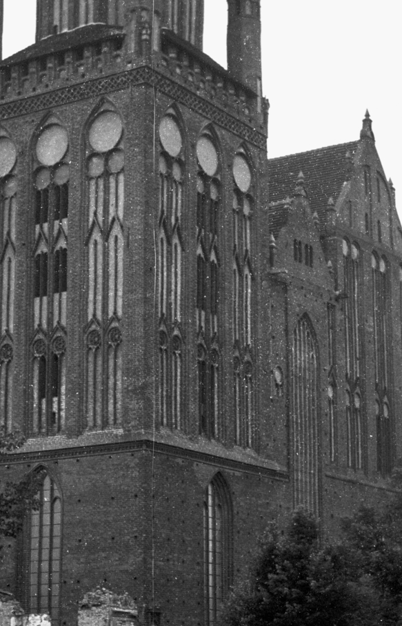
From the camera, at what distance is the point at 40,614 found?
4197cm

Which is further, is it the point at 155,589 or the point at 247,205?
the point at 247,205

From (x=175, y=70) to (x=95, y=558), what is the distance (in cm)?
1747

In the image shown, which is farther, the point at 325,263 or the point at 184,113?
the point at 325,263

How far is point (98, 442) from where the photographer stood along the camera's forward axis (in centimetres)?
4349

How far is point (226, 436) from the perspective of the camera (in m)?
47.1

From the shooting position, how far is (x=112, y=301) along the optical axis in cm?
4488

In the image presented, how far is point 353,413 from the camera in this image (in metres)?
55.1

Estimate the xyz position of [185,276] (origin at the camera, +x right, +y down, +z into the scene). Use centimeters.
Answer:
(-54, -129, 4609)

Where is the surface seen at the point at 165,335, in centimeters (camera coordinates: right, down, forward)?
(-122, 79, 4499)

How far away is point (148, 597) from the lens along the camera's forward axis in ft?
137

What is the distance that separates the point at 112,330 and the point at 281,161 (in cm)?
2074

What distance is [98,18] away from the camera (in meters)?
49.1

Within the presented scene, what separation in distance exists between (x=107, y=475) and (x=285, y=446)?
33.2 ft

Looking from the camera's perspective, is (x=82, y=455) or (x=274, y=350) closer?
(x=82, y=455)

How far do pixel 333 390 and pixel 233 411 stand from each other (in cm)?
785

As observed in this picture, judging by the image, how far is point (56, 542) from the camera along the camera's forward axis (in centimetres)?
4374

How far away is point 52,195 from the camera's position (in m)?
47.3

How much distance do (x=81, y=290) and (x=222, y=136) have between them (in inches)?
338

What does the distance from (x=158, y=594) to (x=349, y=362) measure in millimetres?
16774

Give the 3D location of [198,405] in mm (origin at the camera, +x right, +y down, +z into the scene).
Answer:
(-75, 3294, 46108)
